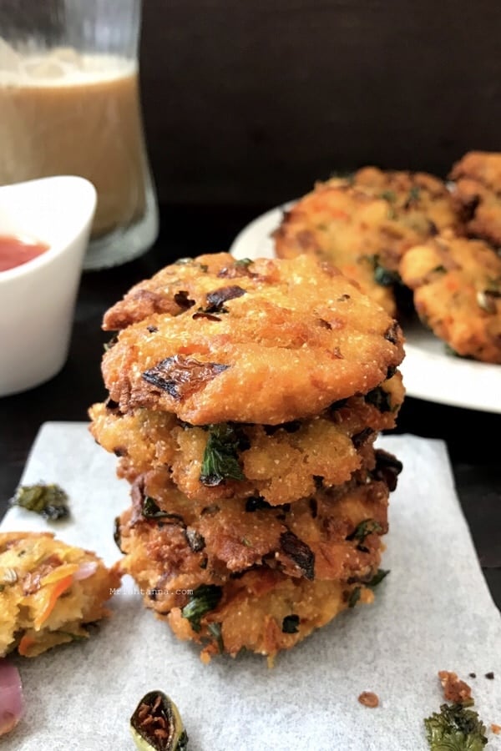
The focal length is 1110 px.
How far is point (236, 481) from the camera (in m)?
0.24
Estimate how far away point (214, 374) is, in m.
0.23
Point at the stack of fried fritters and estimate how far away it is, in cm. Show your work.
Location: (250, 446)
Edge pixels: (246, 263), (256, 650)
Apparent size = √((256 - 246)² + (650 - 263)²) = 387 px
Real size ≈ 8.7 cm
Depth = focal length × real size / apparent size = 1110 × 8.7 / 387 = 25.0 cm
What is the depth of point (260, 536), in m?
0.24
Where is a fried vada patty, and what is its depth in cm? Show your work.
Location: (250, 446)
Edge pixels: (107, 449), (392, 426)
Apparent size = √((392 - 107)² + (449 - 426)²) = 286 px
Real size ≈ 6.2 cm
Depth = focal length × real size / apparent size = 1110 × 6.2 / 286 = 24.1 cm
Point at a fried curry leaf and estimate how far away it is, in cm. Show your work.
Location: (220, 456)
Edge pixels: (218, 484), (224, 422)
Apparent size = √((224 - 218)² + (484 - 422)²) = 62 px
Real size ≈ 1.3 cm
Depth = focal length × real size / apparent size = 1110 × 1.3 / 62 = 23.3 cm
